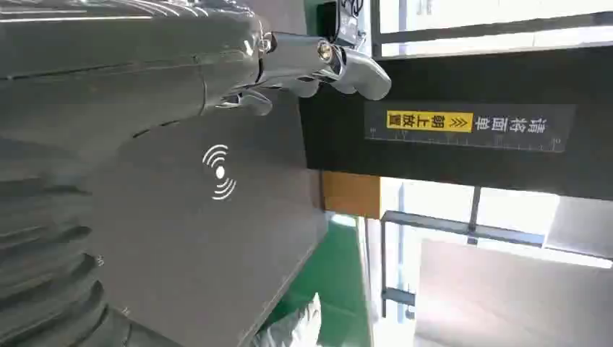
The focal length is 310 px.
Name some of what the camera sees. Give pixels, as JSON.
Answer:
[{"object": "plate", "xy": [203, 238]}]

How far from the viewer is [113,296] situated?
202 mm

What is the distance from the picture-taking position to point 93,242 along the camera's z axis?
18.8cm
